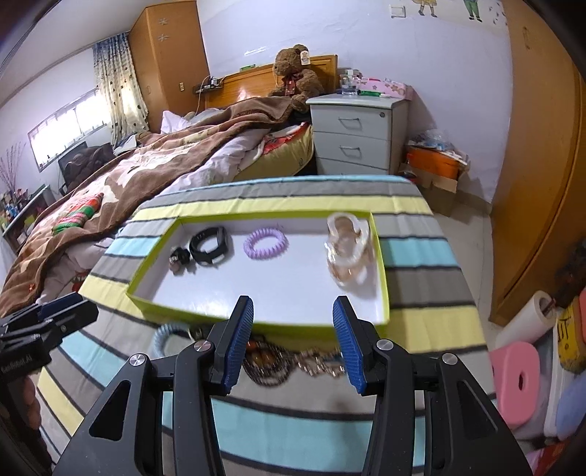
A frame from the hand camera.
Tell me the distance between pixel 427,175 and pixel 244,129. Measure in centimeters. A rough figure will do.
About 91cm.
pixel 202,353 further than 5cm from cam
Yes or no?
Yes.
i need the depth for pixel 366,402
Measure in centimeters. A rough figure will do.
About 14cm.
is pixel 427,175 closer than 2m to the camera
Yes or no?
Yes.
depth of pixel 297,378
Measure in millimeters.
About 163mm.
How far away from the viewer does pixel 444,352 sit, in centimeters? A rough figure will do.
About 15cm.
